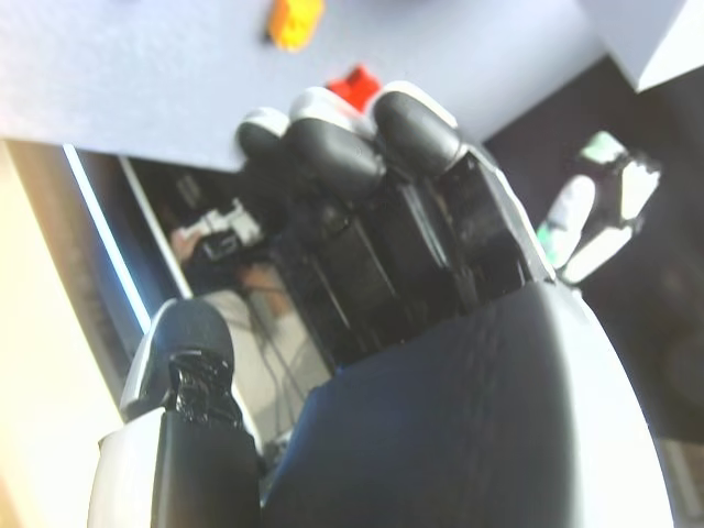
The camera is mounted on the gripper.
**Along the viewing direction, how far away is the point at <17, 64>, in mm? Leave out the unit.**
202

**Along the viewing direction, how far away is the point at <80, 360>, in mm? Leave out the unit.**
413

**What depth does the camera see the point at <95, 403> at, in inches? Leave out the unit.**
16.0

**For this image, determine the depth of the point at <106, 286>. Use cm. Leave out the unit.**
46.8

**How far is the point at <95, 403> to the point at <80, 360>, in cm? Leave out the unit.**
5.2

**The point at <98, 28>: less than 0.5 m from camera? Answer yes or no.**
Yes.

